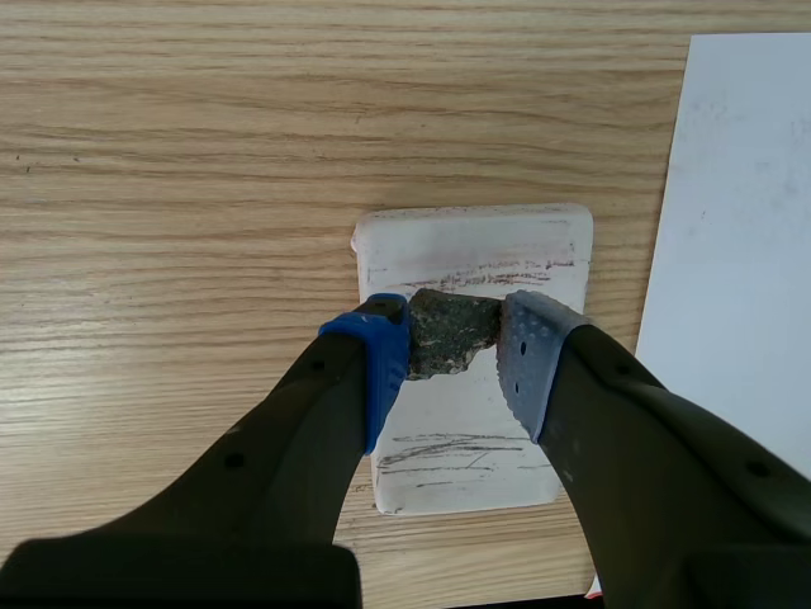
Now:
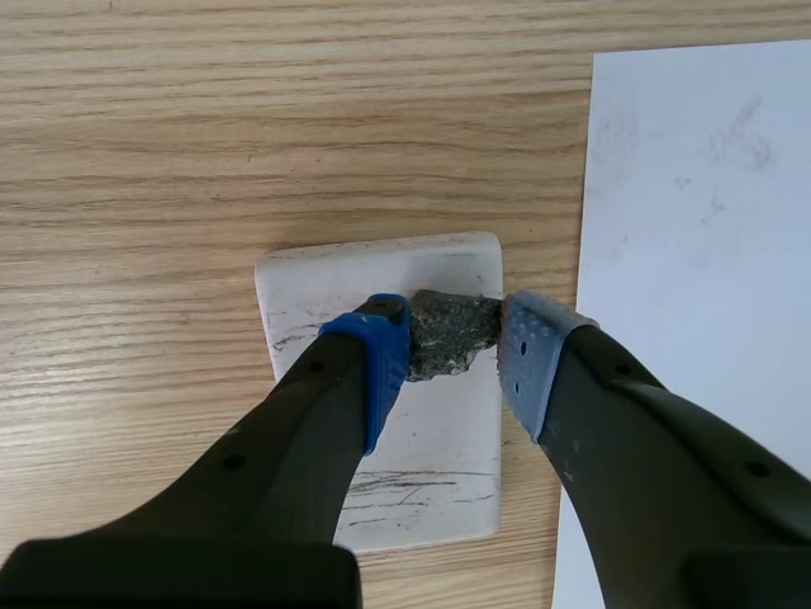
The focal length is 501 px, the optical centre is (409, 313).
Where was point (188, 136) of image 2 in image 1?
[302, 94]
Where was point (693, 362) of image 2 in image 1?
[751, 342]
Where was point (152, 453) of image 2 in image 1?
[227, 409]
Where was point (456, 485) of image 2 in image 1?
[523, 451]
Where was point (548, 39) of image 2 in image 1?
[650, 19]
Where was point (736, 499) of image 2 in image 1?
on the gripper
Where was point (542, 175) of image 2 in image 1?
[630, 152]
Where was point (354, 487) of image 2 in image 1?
[426, 449]
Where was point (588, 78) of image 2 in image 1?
[683, 58]
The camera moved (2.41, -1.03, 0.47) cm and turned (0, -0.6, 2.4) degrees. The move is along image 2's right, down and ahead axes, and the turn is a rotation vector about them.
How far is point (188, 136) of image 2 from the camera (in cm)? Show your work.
Match in image 1: (302, 94)
Lens distortion: small
Without the rotation = (302, 94) rotated by (0, 0.6, -2.4) degrees = (298, 99)
Parallax in x = 298 − 188 = 110 px
Pixels from centre = 298 − 409 = -111 px
Depth = (focal length × move right − pixels from centre × move ahead) ÷ parallax = (501 × 2.41 − (-111) × 0.47) ÷ 110 = (1207.41 − (-52.17)) ÷ 110 = 1259.58 ÷ 110 = 11.5 cm
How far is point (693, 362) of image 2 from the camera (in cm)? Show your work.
Match in image 1: (751, 342)
Lens distortion: small
Without the rotation = (751, 342) rotated by (0, 0.6, -2.4) degrees = (760, 328)
Parallax in x = 760 − 693 = 67 px
Pixels from centre = 760 − 409 = 351 px
Depth = (focal length × move right − pixels from centre × move ahead) ÷ parallax = (501 × 2.41 − 351 × 0.47) ÷ 67 = (1207.41 − 164.97) ÷ 67 = 1042.44 ÷ 67 = 15.6 cm
